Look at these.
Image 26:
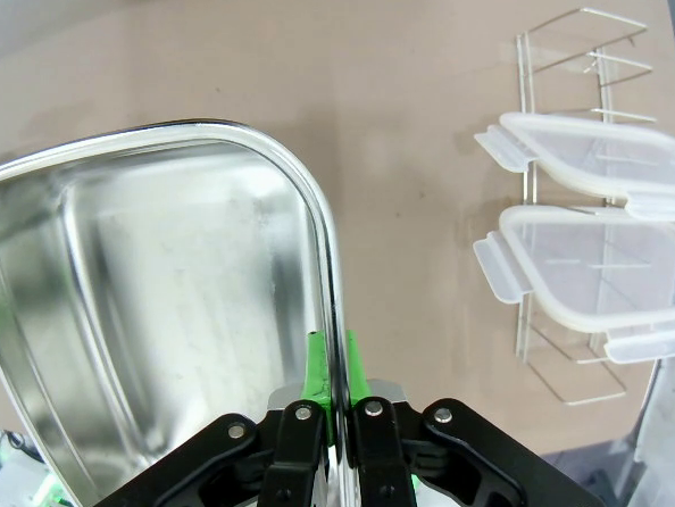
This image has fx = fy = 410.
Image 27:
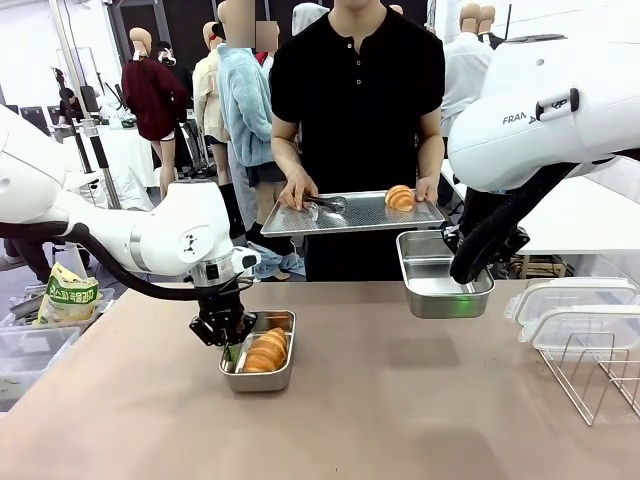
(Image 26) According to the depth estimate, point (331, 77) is 32.2 centimetres from the camera.
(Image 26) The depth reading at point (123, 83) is 32.3 centimetres.
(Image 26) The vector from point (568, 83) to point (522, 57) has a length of 5.1 centimetres.
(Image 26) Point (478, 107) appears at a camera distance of 32.4 centimetres.
